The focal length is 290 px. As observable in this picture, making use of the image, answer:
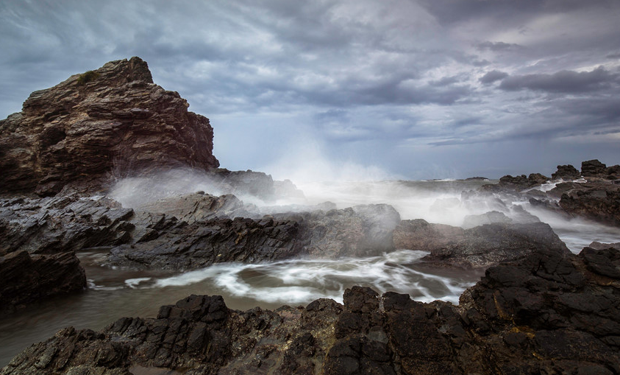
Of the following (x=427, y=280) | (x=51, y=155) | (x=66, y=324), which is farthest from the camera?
(x=51, y=155)

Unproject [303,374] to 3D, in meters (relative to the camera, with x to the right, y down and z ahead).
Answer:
(-0.08, 2.27, 3.49)

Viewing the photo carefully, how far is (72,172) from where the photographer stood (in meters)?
21.5

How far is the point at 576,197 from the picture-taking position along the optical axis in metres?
17.7

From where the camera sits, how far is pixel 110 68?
2391cm

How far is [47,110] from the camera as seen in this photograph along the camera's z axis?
2235 centimetres

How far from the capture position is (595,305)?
381cm

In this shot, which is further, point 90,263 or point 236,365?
point 90,263

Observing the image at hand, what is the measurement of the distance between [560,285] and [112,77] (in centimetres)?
2974

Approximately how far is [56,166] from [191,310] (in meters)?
23.6

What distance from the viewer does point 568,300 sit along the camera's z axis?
3.90m

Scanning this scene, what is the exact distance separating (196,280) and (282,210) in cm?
683

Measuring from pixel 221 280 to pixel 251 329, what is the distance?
4886 mm

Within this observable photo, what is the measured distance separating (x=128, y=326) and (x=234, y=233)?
276 inches

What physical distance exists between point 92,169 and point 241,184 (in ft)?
36.4

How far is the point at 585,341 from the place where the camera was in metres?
3.36

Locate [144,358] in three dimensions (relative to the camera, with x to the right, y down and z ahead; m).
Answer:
(-2.27, 2.34, 3.94)

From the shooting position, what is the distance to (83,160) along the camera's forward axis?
21.3m

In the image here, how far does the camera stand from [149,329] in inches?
173

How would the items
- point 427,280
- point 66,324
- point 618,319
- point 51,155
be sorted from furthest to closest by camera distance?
1. point 51,155
2. point 427,280
3. point 66,324
4. point 618,319

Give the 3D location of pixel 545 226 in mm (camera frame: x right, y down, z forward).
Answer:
(7929, 1328, 9791)

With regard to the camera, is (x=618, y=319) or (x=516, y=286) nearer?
(x=618, y=319)
